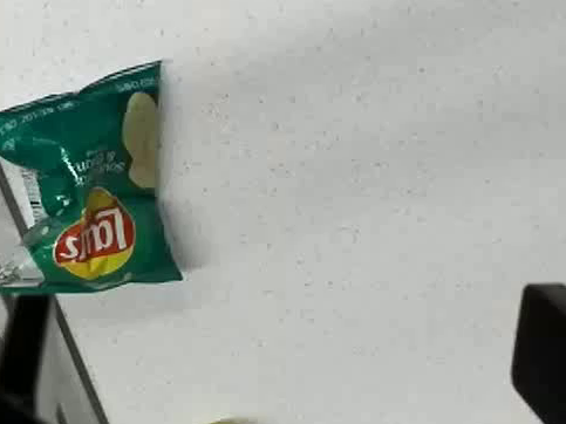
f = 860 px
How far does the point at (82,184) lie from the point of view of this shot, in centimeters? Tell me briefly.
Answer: The camera is separated from the point at (82,184) by 50.6 centimeters.
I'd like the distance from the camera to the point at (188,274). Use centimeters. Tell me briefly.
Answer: The range from the camera to the point at (188,274) is 61.7 centimeters.
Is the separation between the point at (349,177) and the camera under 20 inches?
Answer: Nope
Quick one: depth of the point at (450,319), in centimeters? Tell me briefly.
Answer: The point at (450,319) appears at a camera distance of 68.2 centimeters.
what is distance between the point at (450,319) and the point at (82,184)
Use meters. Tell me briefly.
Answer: The distance separating the point at (450,319) and the point at (82,184) is roughly 0.316 meters.
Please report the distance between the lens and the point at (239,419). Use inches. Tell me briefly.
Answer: The distance between the lens and the point at (239,419) is 26.5 inches.
